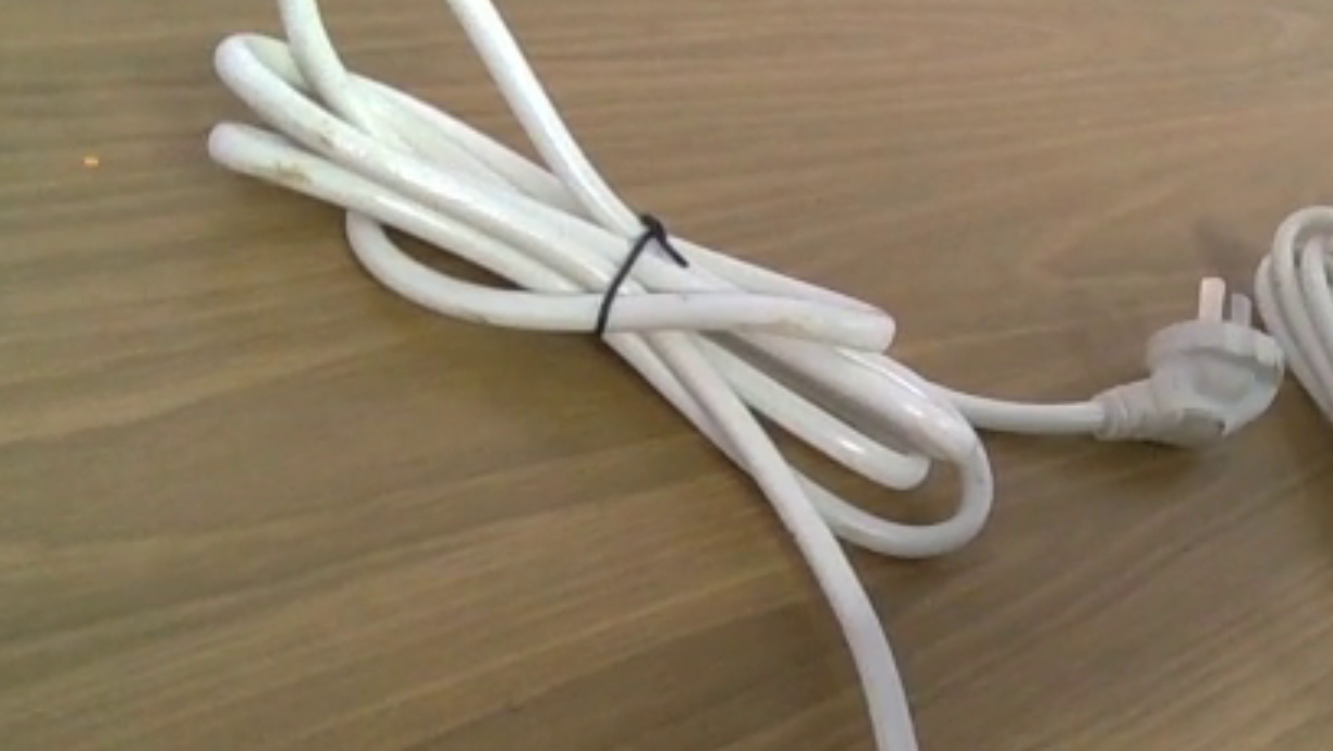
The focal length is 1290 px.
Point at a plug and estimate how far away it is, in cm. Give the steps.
Position in the image: (1217, 364)
Endpoints: (1148, 345), (1239, 426)
Apparent span = √((1239 - 1148)² + (426 - 345)²) = 122 px
Physical span ≈ 3.0 cm
Depth = focal length · physical span / apparent span = 1290 · 3.0 / 122 = 31.7 cm
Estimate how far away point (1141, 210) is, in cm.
40.1
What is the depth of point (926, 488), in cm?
28.9
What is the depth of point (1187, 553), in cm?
31.3
